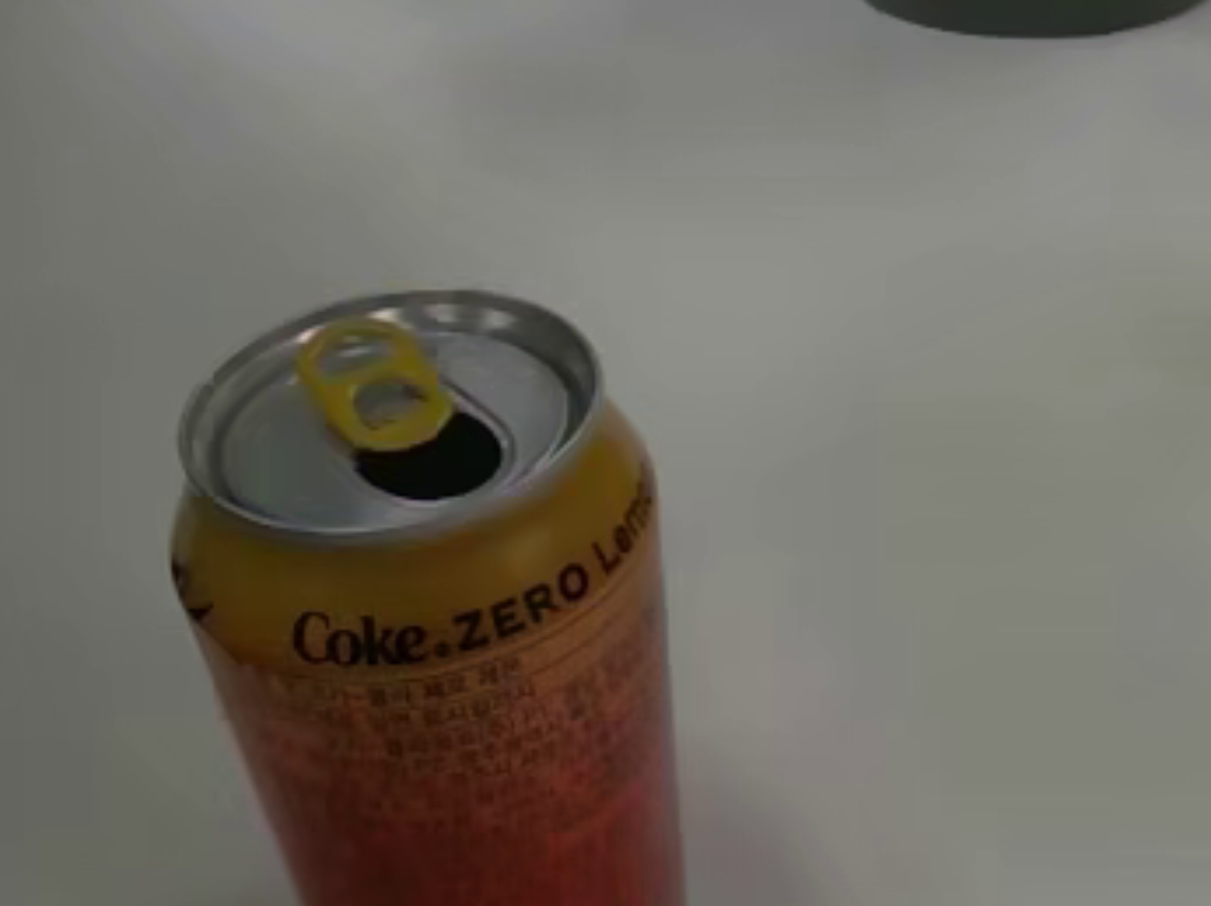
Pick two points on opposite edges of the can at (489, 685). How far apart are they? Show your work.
True span ≈ 6.2 cm
Endpoints: (220, 704), (667, 674)
Apparent span = √((667 - 220)² + (704 - 674)²) = 448 px
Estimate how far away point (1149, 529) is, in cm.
33.7
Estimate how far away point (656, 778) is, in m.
0.207
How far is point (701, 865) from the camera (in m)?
0.268
